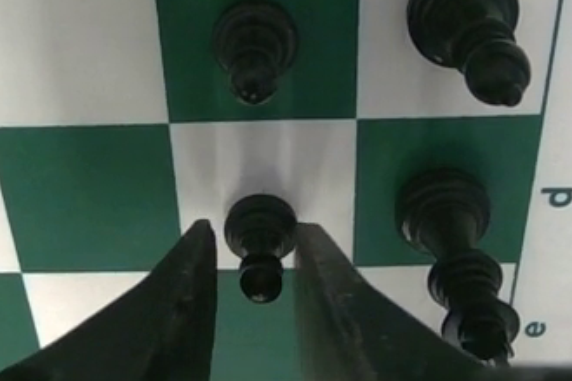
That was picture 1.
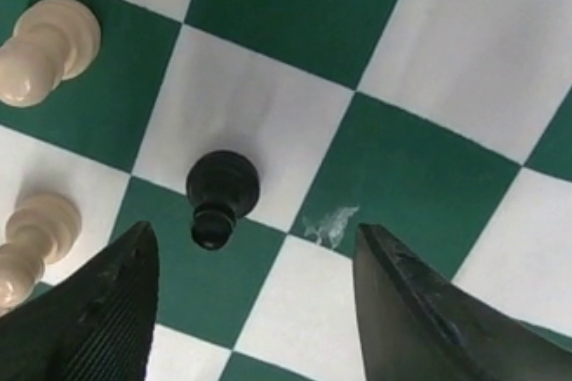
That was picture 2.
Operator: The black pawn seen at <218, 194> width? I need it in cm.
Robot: 1.3 centimetres
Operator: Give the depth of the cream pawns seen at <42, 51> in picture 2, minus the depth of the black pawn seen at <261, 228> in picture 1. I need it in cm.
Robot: -2.2 centimetres
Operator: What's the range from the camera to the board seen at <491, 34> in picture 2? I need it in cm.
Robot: 14.4 centimetres
